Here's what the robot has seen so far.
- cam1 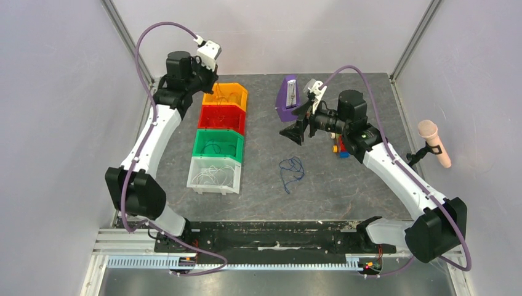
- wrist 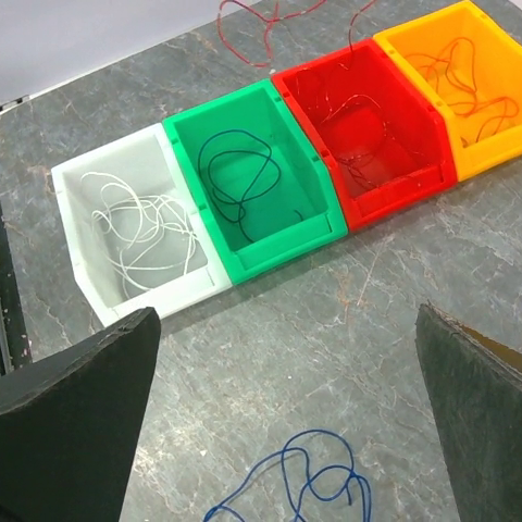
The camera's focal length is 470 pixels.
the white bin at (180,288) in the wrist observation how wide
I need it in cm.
approximately 12.0 centimeters

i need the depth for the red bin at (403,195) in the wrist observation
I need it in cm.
approximately 45.5 centimeters

